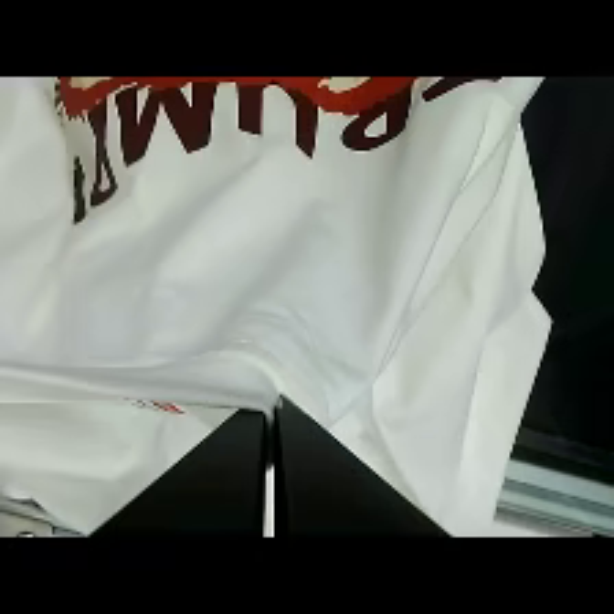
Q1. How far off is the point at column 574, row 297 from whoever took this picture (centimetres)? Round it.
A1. Roughly 42 cm.

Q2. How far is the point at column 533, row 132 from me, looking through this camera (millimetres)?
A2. I'd estimate 390 mm.

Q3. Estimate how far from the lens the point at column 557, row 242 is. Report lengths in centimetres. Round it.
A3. It's roughly 41 cm from the lens.

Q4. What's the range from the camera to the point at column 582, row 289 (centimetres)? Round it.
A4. Approximately 42 cm.

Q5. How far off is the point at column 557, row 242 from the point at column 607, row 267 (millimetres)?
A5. About 36 mm apart.

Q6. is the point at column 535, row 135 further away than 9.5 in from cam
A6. yep

